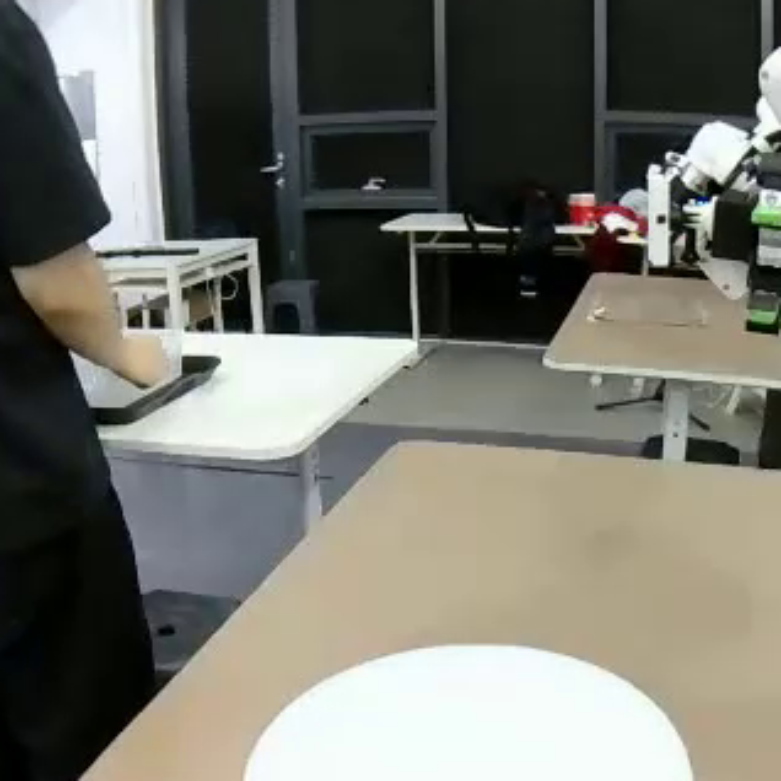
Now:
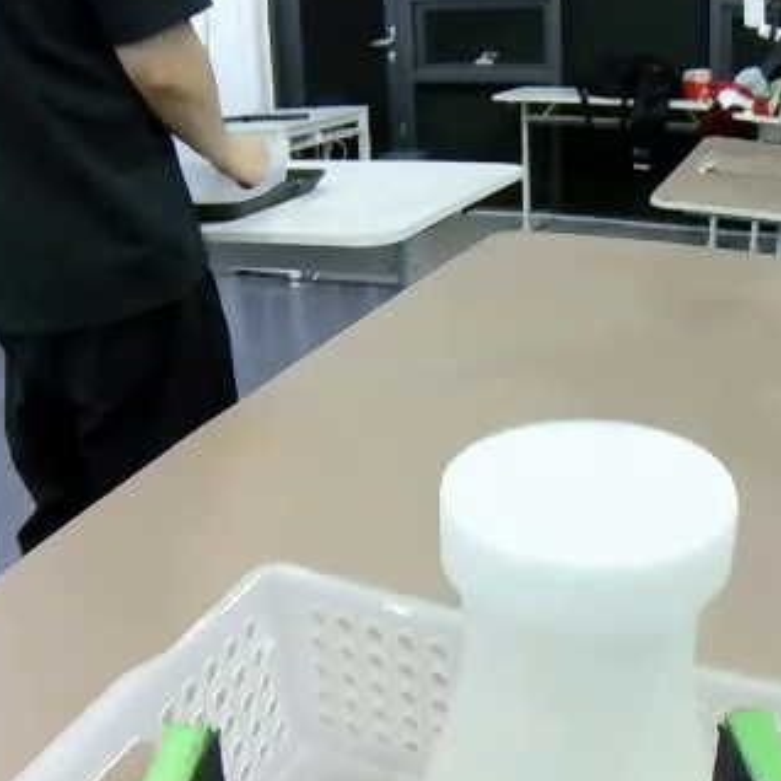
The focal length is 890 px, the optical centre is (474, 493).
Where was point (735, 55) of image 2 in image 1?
[619, 174]
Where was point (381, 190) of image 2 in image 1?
[277, 378]
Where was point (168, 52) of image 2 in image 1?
[64, 274]
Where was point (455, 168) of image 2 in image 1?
[349, 345]
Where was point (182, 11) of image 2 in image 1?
[80, 232]
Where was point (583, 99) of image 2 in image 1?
[469, 227]
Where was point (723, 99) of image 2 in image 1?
[608, 223]
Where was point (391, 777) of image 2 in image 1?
out of view
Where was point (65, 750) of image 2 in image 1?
out of view
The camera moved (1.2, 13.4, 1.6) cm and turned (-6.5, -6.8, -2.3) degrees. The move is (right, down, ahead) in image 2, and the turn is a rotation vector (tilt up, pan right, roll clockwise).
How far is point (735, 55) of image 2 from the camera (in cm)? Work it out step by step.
Match in image 1: (619, 174)
Lens distortion: too large to triangulate
Depth ≈ 399.0 cm
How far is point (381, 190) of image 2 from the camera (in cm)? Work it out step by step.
Match in image 1: (277, 378)
Lens distortion: too large to triangulate
Depth ≈ 133.0 cm
